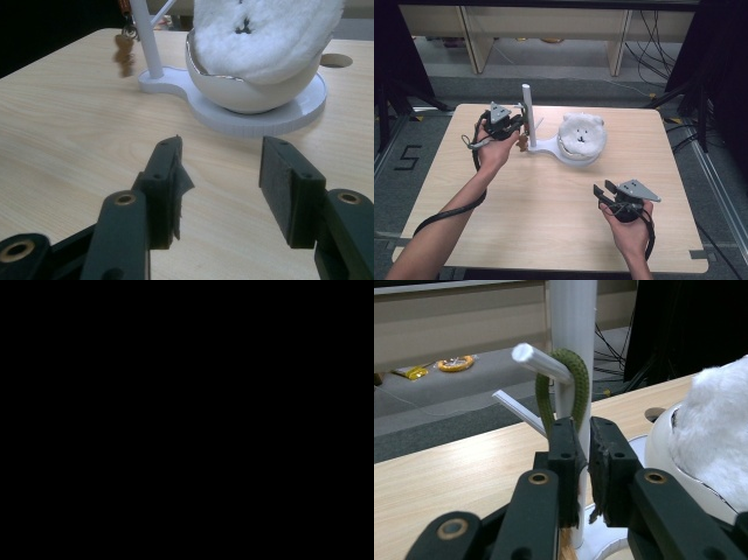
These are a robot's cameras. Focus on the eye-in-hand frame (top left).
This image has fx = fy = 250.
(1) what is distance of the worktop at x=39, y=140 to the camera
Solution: around 31.9 cm
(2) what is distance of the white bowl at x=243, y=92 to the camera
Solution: around 22.4 cm
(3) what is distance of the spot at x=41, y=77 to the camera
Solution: around 46.4 cm
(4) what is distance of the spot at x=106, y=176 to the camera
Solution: around 25.5 cm
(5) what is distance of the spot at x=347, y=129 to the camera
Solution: around 24.9 cm
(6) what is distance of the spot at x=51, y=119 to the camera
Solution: around 35.3 cm
